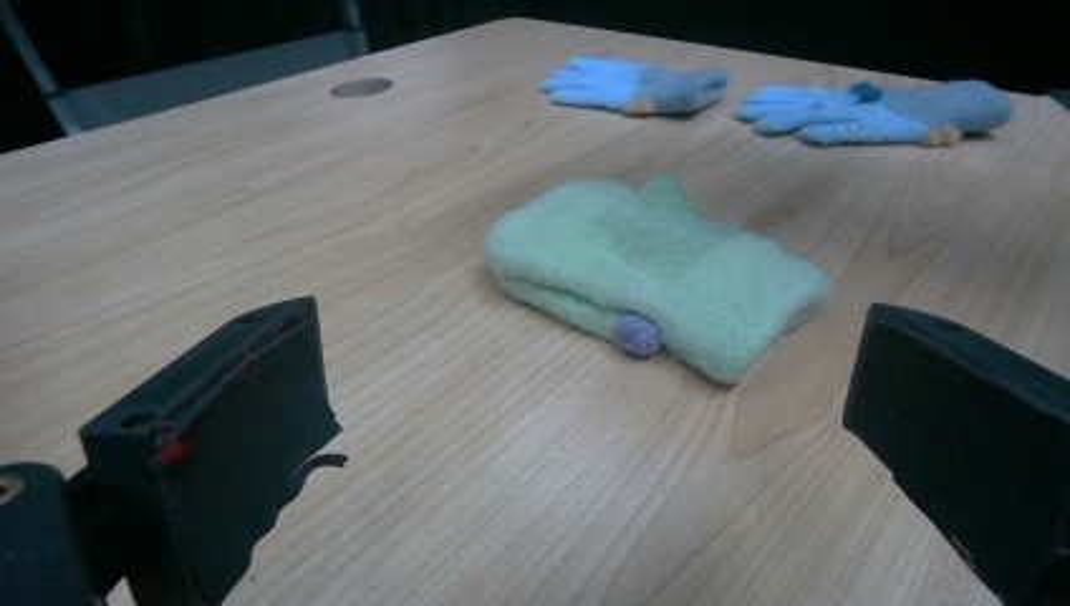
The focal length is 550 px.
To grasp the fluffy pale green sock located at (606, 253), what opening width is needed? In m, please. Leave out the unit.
0.104

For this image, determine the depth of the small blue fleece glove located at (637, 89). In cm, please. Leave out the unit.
36.3

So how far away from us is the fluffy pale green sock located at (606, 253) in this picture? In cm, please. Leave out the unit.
19.7

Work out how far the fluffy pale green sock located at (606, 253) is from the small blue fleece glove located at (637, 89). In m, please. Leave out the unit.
0.211

